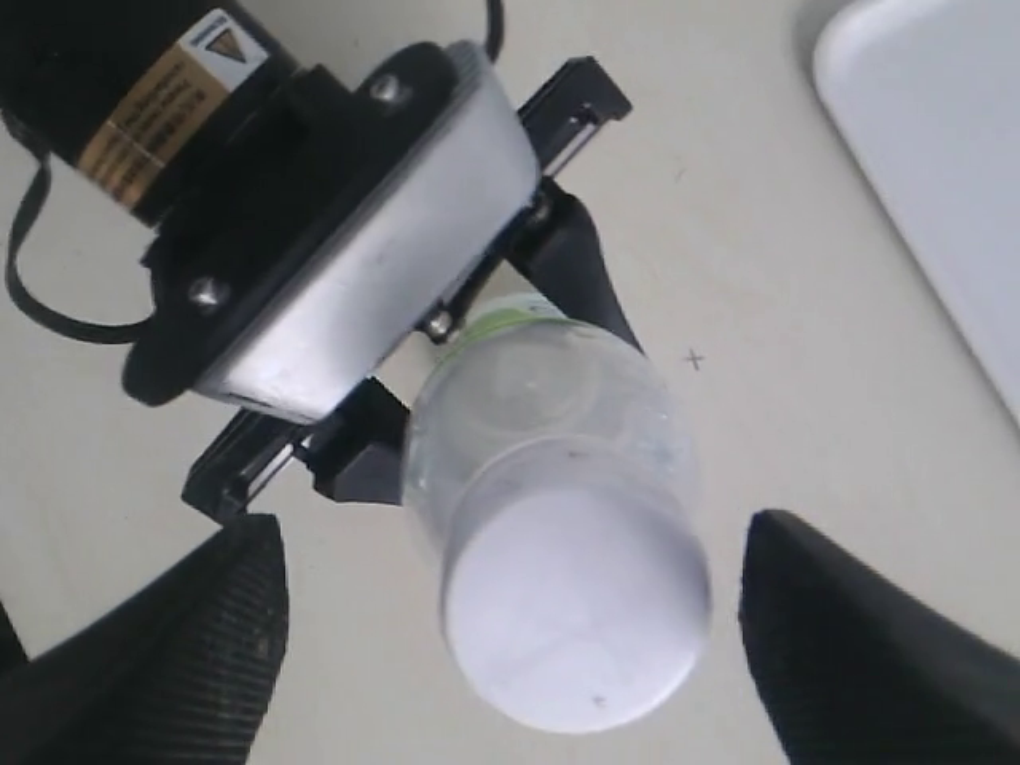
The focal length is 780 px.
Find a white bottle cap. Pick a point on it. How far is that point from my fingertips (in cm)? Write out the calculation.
Where the fingertips would meet: pixel (518, 572), depth ≈ 12.0 cm
White bottle cap: pixel (579, 601), depth ≈ 11.7 cm
Ahead = object depth − fingertip depth = 11.7 − 12.0 = -0.3 cm
Right of the fingertips ≈ 0.9 cm
Down from the fingertips ≈ 0.3 cm
Total distance = √(ahead² + right² + down²) = √((-0.3)² + 0.9² + 0.3²) = 1.0 cm
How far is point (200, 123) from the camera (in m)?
0.178
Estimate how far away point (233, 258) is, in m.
0.137
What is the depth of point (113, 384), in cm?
35.3
